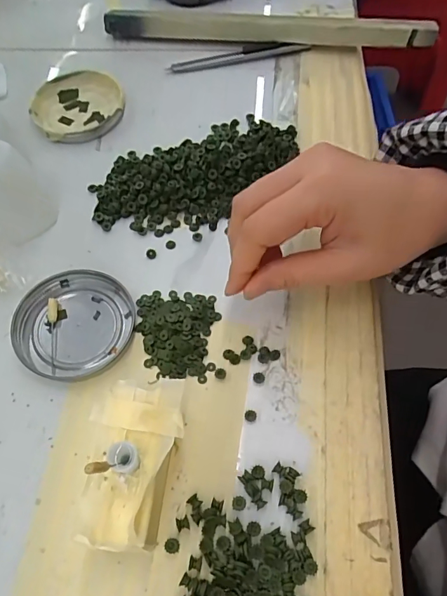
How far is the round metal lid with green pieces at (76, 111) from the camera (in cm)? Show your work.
Edges: (29, 106), (125, 106)
Physical size across the view ~ 8.3 cm
Size in pixels = 125 - 29 = 96 px
Focal length ~ 420 px
Depth = focal length * physical size / size in pixels = 420 * 8.3 / 96 = 36.3 cm
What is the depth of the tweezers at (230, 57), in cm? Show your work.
Edges: (167, 70), (307, 45)
Physical size across the view ~ 13.0 cm
Size in pixels = sqrt((307 - 167)**2 + (70 - 45)**2) = 142 px
Depth = focal length * physical size / size in pixels = 420 * 13.0 / 142 = 38.5 cm
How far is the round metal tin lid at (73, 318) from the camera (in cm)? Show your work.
Edges: (10, 324), (135, 324)
Physical size across the view ~ 8.3 cm
Size in pixels = 135 - 10 = 125 px
Depth = focal length * physical size / size in pixels = 420 * 8.3 / 125 = 27.9 cm
